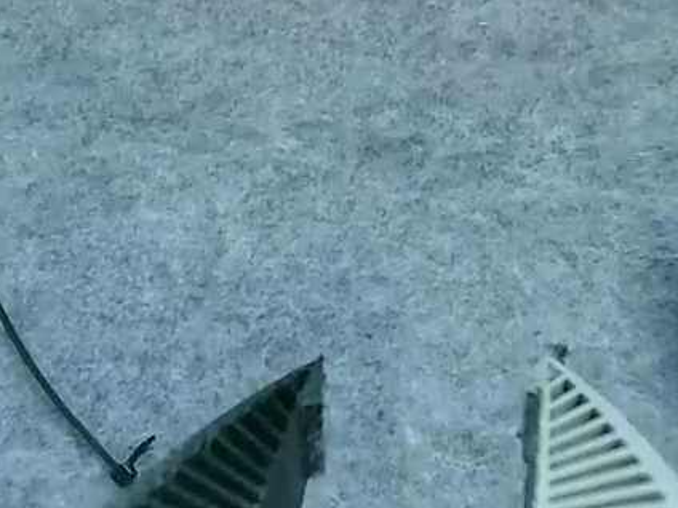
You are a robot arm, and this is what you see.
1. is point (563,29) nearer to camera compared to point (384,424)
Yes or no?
No.
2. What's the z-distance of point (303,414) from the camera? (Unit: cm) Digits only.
11.9
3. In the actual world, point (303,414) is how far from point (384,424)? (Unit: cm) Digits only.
5.4
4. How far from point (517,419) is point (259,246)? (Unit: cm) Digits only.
7.8
